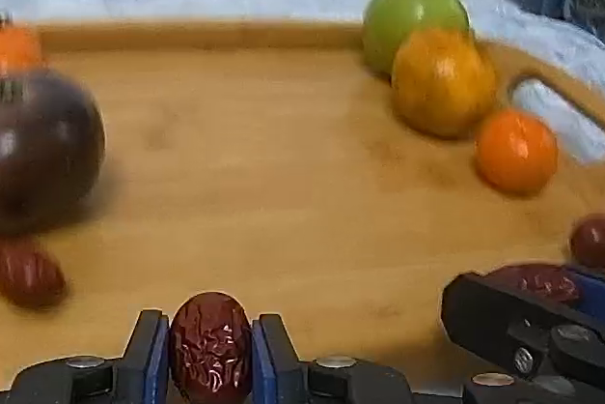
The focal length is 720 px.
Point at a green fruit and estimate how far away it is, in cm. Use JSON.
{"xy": [413, 17], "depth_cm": 35.6}
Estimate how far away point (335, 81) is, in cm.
37.7
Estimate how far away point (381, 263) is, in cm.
24.8
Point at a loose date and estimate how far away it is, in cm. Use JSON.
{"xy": [26, 272], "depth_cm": 20.4}
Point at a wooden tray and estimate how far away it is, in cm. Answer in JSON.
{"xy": [220, 164], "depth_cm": 29.5}
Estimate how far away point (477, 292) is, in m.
0.165
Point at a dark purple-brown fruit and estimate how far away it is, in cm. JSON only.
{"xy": [13, 157], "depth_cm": 22.1}
